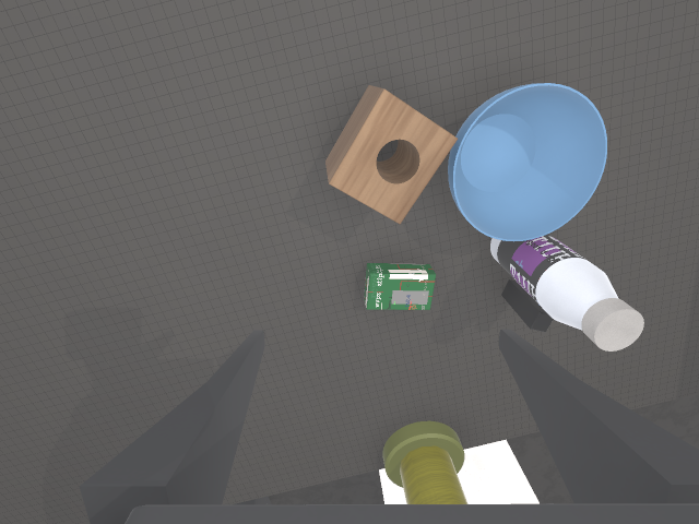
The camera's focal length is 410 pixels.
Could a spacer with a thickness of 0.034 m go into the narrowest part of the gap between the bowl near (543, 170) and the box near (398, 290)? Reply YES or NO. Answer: YES
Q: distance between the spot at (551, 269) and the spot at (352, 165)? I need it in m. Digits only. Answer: 0.155
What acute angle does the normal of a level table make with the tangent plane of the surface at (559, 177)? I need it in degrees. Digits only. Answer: 26
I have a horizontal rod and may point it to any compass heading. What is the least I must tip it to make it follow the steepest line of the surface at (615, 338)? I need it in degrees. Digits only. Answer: 0
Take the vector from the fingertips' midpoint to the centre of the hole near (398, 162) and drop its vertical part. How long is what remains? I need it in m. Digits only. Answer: 0.041
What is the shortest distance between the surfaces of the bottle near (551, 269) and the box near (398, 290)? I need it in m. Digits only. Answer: 0.056
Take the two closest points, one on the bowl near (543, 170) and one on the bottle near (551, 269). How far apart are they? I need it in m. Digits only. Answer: 0.009
